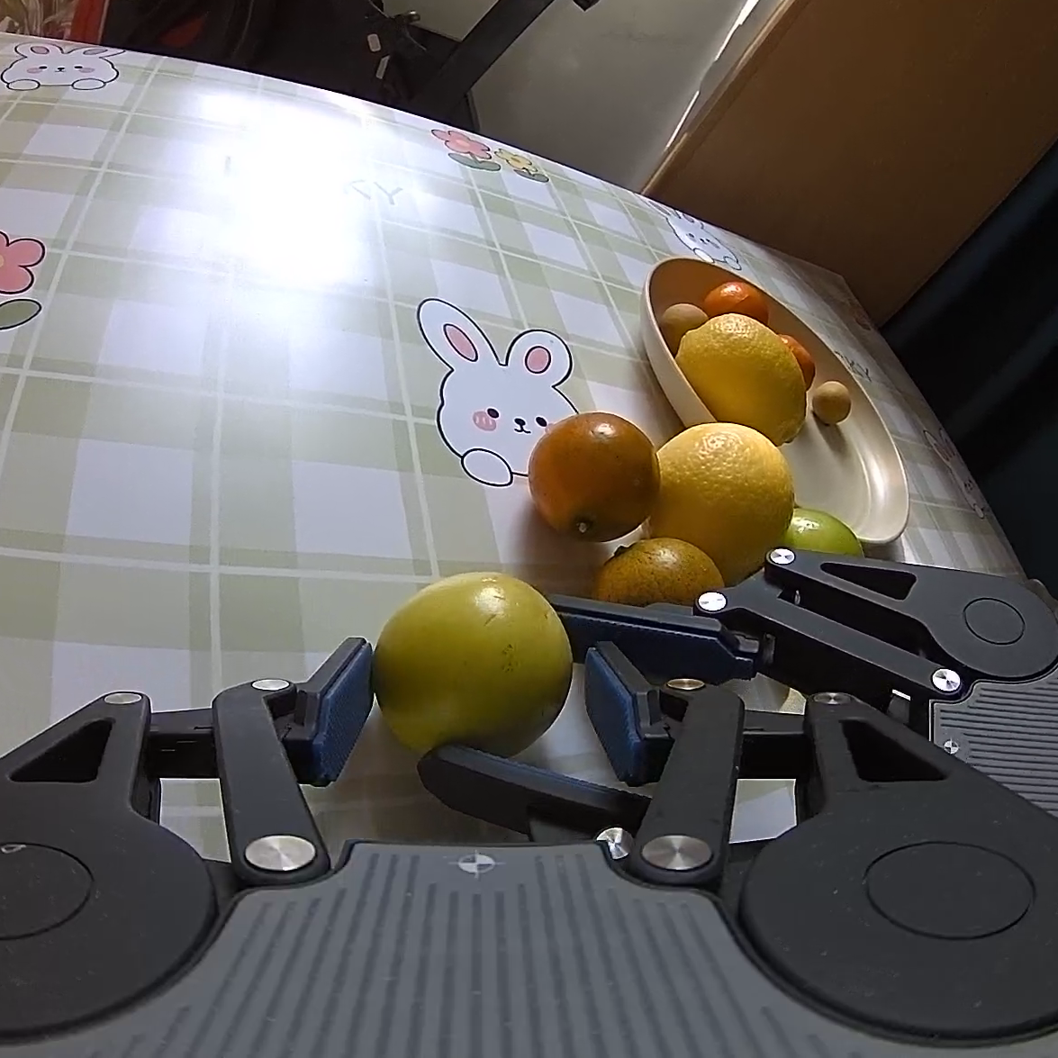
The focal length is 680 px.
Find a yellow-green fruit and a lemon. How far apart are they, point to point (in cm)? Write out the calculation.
Yellow-green fruit: at (474, 676), depth ≈ 12.6 cm
Lemon: at (745, 375), depth ≈ 25.8 cm
Gap across the image ≈ 13.8 cm
Depth gap = 25.8 - 12.6 = 13.2 cm
Straight-line distance = sqrt(gap across the image^2 + depth gap^2) = sqrt(13.8^2 + 13.2^2) = 19.1 cm
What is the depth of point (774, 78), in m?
0.51
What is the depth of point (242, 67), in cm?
89.5
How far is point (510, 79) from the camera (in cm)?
112.0
